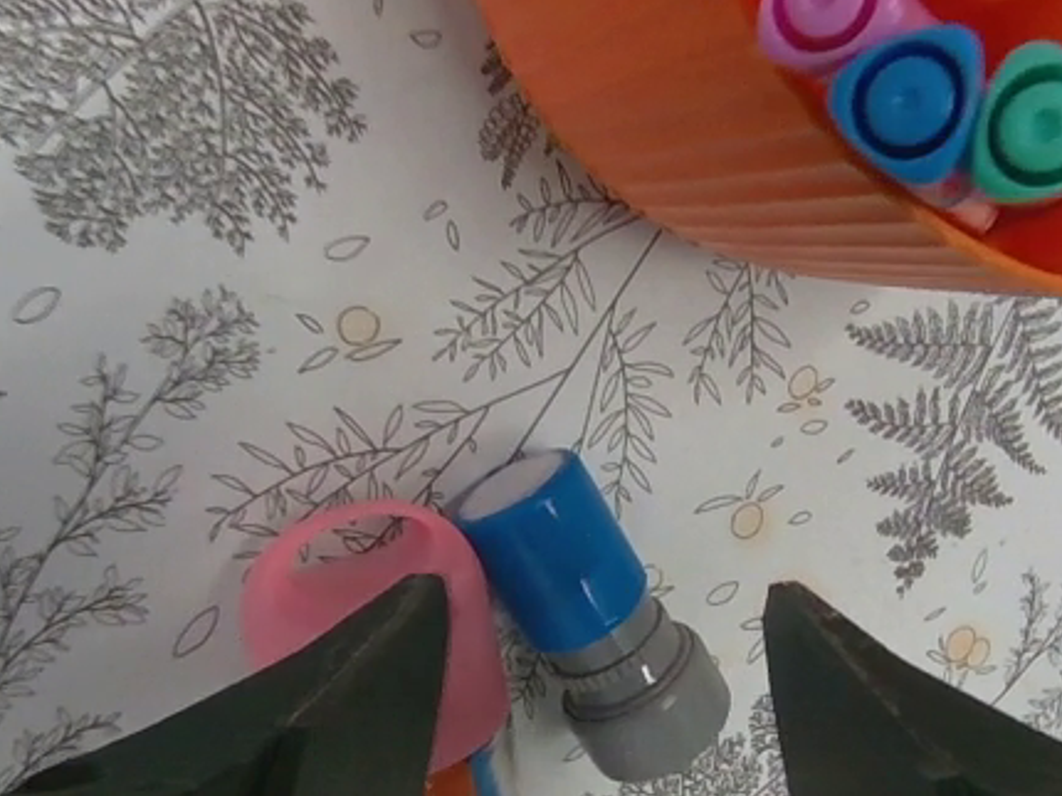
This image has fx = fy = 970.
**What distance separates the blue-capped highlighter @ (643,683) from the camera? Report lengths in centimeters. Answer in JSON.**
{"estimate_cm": 18.7}

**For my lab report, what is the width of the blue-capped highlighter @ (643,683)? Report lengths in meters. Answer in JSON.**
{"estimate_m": 0.025}

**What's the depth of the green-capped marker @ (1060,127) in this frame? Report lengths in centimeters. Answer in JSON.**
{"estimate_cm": 7.7}

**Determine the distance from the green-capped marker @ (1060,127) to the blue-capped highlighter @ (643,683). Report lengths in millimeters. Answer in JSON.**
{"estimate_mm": 132}

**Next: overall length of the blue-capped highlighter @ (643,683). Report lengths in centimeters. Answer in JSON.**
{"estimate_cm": 7.0}

